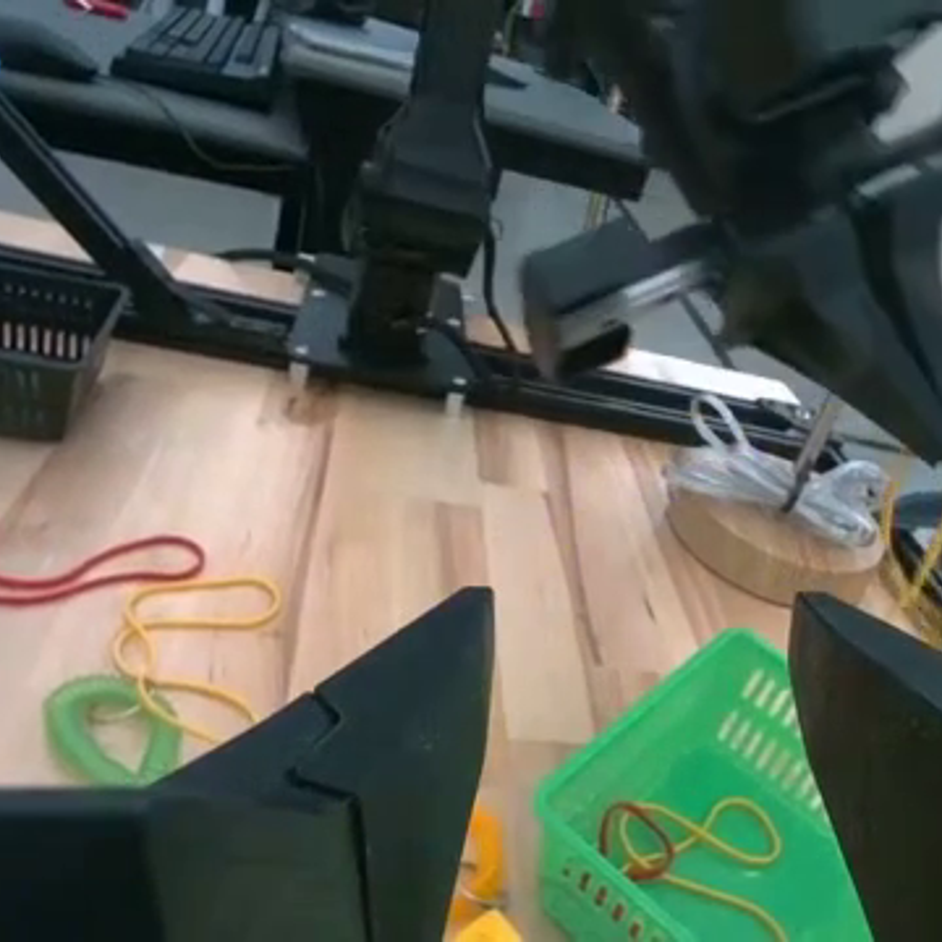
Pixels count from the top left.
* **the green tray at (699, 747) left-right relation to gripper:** Right
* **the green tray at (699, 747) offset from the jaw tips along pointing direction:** 22cm
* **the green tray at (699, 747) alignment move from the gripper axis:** Right by 4cm, down by 20cm
